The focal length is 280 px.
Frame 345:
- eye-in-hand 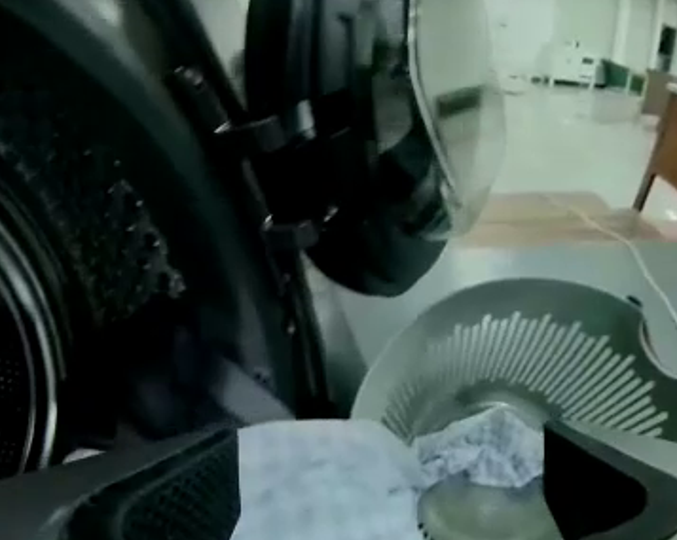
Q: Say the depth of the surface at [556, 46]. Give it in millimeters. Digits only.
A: 3508
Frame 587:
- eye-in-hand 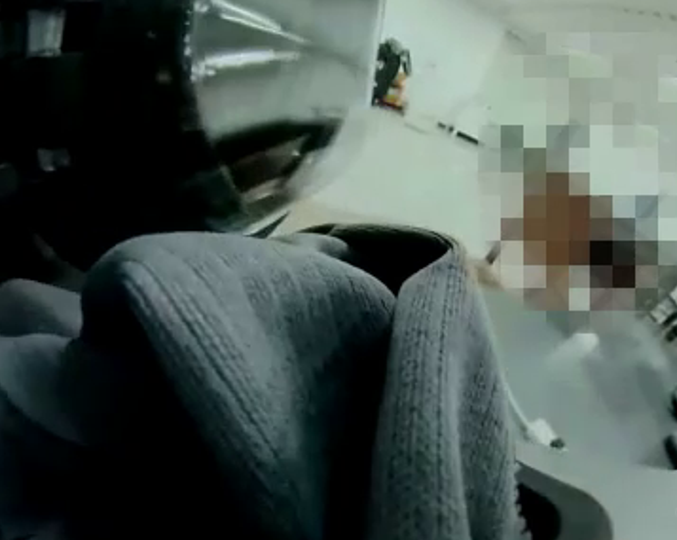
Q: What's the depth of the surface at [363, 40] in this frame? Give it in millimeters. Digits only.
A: 302
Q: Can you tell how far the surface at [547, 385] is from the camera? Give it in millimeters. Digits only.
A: 626
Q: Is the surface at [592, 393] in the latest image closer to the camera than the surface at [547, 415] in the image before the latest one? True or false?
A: False.
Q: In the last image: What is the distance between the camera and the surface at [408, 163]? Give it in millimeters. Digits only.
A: 2533
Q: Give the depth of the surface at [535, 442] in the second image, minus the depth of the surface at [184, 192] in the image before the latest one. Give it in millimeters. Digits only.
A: 337
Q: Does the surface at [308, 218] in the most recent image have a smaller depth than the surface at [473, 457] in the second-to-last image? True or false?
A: False.
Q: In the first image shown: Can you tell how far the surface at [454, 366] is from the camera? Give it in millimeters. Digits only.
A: 384
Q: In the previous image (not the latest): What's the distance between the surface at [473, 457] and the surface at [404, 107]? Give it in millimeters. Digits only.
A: 501
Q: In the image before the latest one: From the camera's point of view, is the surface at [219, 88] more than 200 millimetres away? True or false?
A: False.
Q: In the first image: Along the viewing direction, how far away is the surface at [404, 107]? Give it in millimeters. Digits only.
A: 172
